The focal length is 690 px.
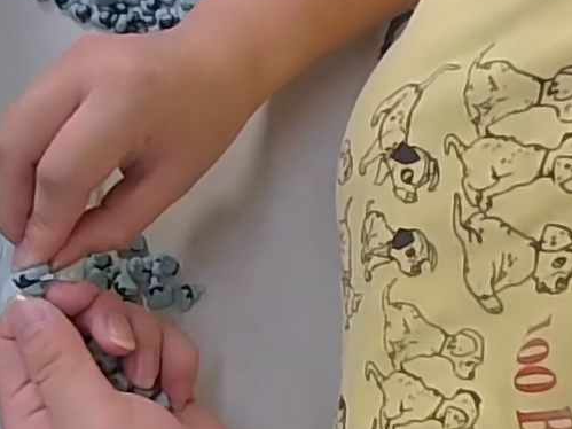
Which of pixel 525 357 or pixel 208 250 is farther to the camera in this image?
pixel 208 250

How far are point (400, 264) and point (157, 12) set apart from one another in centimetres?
20.6

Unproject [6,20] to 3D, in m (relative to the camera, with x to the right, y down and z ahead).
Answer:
(-0.152, -0.106, 0.367)

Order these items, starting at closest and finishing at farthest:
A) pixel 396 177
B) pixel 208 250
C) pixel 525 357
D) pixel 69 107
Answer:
pixel 525 357 < pixel 69 107 < pixel 396 177 < pixel 208 250

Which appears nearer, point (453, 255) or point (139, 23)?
point (453, 255)

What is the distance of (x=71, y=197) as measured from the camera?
0.729 ft

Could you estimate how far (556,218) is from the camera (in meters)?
0.210

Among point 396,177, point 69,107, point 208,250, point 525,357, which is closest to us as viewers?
point 525,357

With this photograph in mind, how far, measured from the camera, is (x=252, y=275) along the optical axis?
33.8cm

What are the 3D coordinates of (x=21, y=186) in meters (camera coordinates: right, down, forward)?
(-0.091, -0.010, 0.231)

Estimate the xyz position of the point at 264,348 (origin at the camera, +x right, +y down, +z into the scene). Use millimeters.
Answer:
(-10, 63, 324)

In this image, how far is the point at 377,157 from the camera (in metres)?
0.265

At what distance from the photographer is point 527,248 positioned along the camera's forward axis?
0.217 meters

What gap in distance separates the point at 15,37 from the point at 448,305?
0.893 feet

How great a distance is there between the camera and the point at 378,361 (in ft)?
0.821

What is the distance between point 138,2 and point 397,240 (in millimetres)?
207

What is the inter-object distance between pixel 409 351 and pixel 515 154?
75mm

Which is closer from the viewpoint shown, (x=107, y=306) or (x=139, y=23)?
(x=107, y=306)

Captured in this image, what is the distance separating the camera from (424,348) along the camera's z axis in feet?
0.783

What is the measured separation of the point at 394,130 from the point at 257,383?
13.3 cm

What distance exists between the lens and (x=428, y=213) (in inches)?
9.60

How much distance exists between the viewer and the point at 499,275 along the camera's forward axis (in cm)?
22.4

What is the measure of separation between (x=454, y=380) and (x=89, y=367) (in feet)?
0.392
